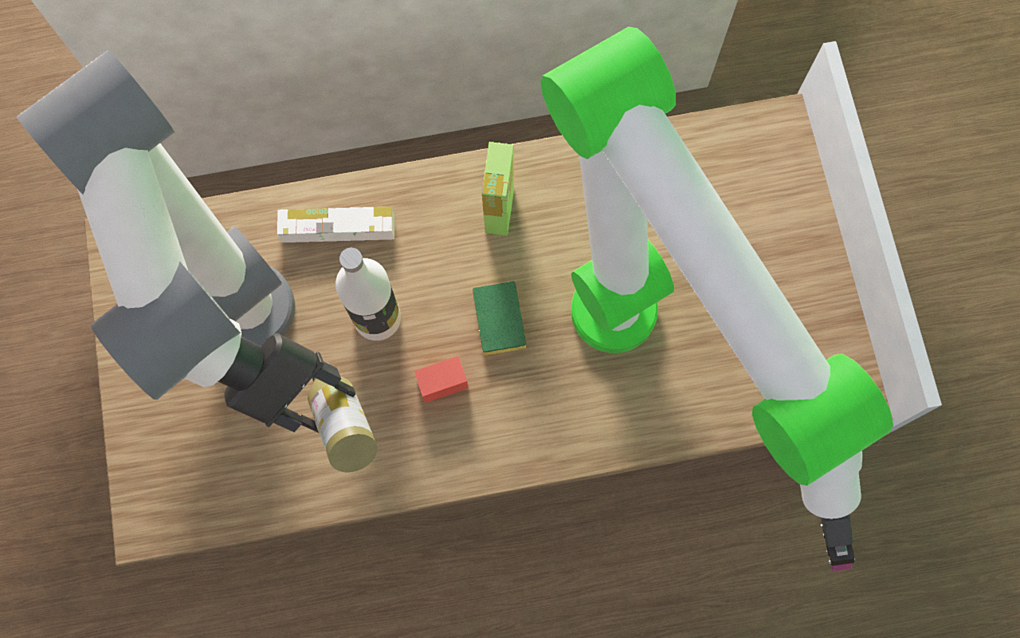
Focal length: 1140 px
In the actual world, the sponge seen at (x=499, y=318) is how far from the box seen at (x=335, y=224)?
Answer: The distance of the sponge seen at (x=499, y=318) from the box seen at (x=335, y=224) is about 1.0 ft.
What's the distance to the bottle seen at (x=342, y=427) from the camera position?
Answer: The distance from the camera to the bottle seen at (x=342, y=427) is 4.5 ft.
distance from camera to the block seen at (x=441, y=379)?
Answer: The range from the camera to the block seen at (x=441, y=379) is 5.7 ft.
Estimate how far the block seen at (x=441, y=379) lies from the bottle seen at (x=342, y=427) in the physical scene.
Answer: The distance of the bottle seen at (x=342, y=427) from the block seen at (x=441, y=379) is about 1.3 ft.
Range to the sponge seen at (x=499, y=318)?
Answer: The sponge seen at (x=499, y=318) is at a depth of 5.9 ft.
